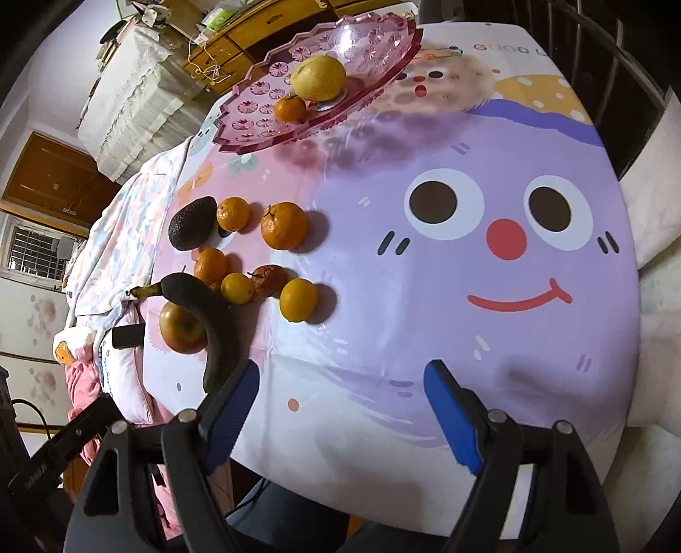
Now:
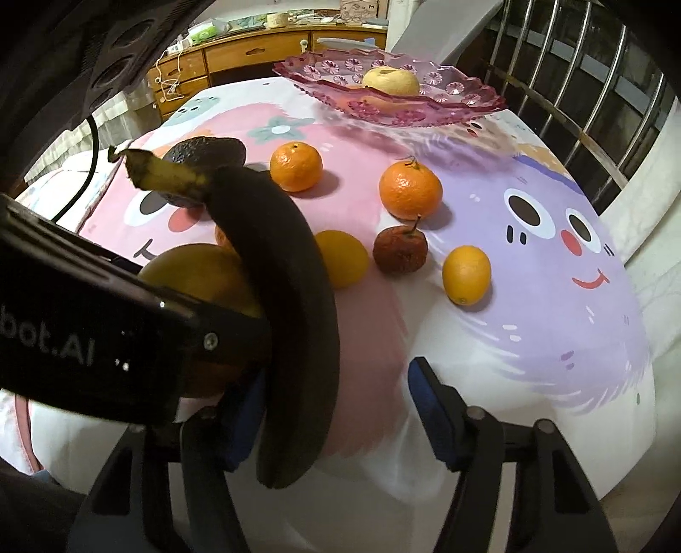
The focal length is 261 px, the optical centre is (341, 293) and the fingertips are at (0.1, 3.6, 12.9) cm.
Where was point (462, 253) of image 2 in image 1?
[290, 285]
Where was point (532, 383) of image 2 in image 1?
[350, 392]
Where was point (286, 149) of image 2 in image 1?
[220, 208]
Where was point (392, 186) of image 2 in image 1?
[263, 231]
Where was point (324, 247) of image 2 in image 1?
[224, 287]
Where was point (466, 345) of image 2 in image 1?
[300, 347]
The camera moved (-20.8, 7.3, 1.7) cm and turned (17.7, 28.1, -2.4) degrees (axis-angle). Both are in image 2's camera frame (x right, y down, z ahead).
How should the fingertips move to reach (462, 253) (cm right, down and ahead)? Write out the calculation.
In image 1: (290, 285)
Lens distortion: small
Without the rotation = (290, 285) rotated by (-17.7, -28.1, 2.4) degrees = (119, 373)
Disparity in x = 119 - 462 = -343 px
Pixels from centre = 119 - 341 = -222 px
Depth = (focal length · move right - pixels from centre · move ahead) / disparity = (261 · (-20.8) - (-222) · 1.7) / (-343) = (-5428.8 - (-377.4)) / (-343) = -5051.4 / (-343) = 14.7 cm
Right of the camera ≈ 7.4 cm
Down from the camera ≈ -2.4 cm
From the fingertips = (right, down, depth) - fingertips = (7.4, -2.4, 14.7) - (0.1, 3.6, 12.9) = (7.3, -6.0, 1.8) cm
Between the fingers? no
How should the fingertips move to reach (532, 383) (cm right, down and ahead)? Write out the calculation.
In image 1: (350, 392)
Lens distortion: too large to triangulate
Estimated depth ≈ 12.6 cm
Right of the camera ≈ 12.2 cm
Down from the camera ≈ 5.8 cm
From the fingertips = (right, down, depth) - fingertips = (12.2, 5.8, 12.6) - (0.1, 3.6, 12.9) = (12.1, 2.2, -0.3) cm
Between the fingers? no
